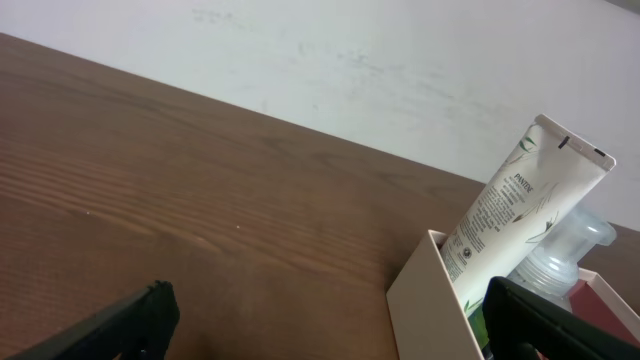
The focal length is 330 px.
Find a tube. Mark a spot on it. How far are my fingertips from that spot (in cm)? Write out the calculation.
Where the fingertips would meet: at (318, 295), depth ≈ 9.5 cm
Tube: at (554, 168), depth ≈ 20.4 cm
Ahead = object depth − fingertip depth = 20.4 − 9.5 = 10.9 cm
Right of the fingertips ≈ 14.9 cm
Down from the fingertips ≈ -4.1 cm
Total distance = √(ahead² + right² + down²) = √(10.9² + 14.9² + (-4.1)²) = 18.9 cm
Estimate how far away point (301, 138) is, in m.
0.578
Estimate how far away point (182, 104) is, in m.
0.545
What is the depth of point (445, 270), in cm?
24.7
